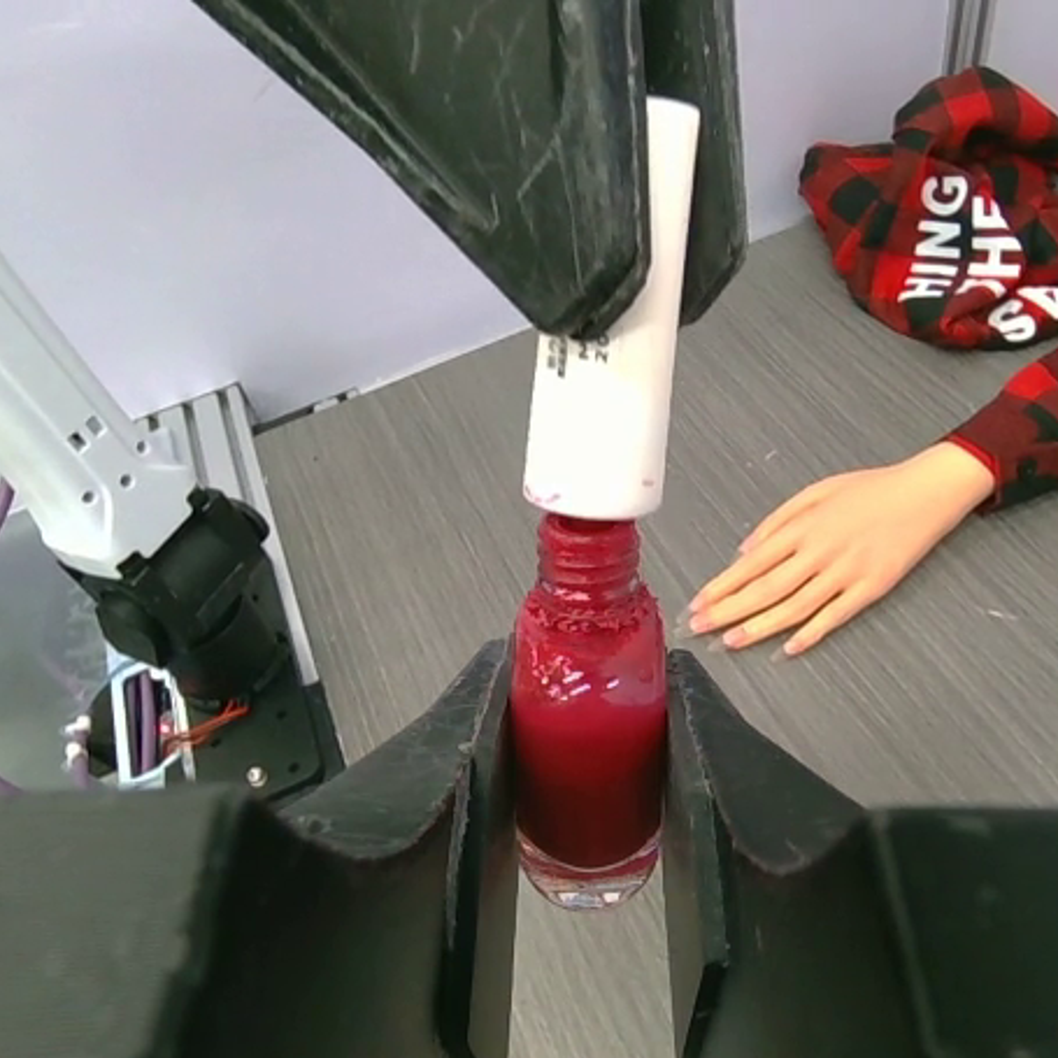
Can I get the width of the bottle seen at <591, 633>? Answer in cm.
~1.9 centimetres
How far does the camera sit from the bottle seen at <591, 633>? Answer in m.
~0.108 metres
